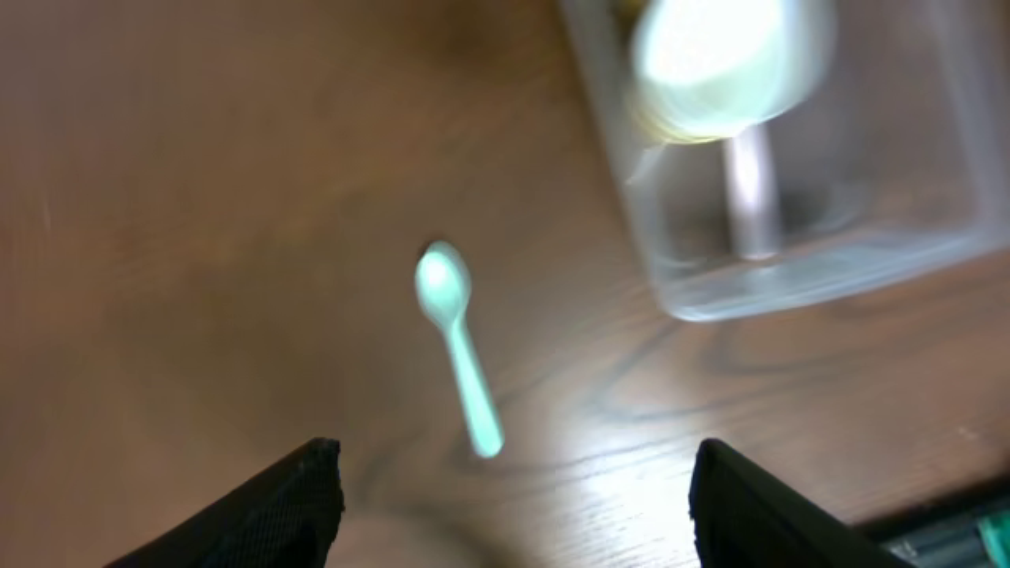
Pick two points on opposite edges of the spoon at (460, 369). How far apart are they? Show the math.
True size ~ 16.7 cm
Edges: (433, 244), (480, 455)
Size in pixels = sqrt((480 - 433)**2 + (455 - 244)**2) = 216 px
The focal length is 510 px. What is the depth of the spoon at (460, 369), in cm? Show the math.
Depth = focal length * true size / size in pixels = 510 * 16.7 / 216 = 39.4 cm
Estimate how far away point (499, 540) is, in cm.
40.1
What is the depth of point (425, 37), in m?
0.377
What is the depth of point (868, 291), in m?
0.371
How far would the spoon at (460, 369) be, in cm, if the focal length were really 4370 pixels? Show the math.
Depth = focal length * true size / size in pixels = 4370 * 16.7 / 216 = 337.9 cm
